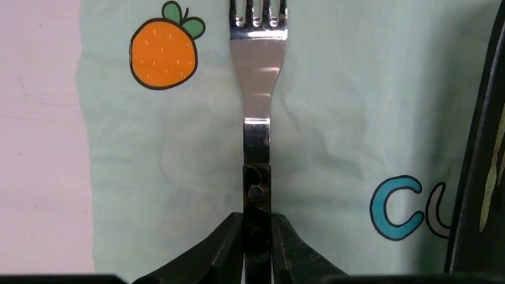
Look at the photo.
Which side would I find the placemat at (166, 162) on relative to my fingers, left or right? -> Left.
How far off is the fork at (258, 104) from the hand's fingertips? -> 5.1 cm.
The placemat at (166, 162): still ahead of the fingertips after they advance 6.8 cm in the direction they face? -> Nope.
